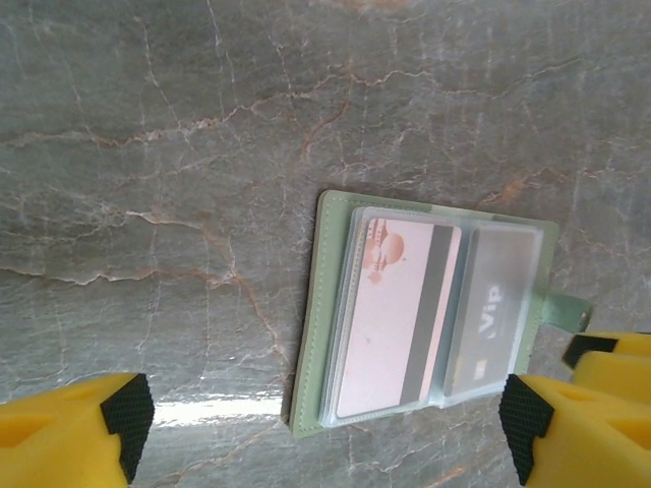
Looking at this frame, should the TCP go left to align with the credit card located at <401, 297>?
nope
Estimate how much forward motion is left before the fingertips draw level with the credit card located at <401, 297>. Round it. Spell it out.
eight centimetres
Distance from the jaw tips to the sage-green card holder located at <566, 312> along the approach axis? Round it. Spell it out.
thirteen centimetres
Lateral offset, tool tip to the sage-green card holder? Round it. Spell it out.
fourteen centimetres to the right
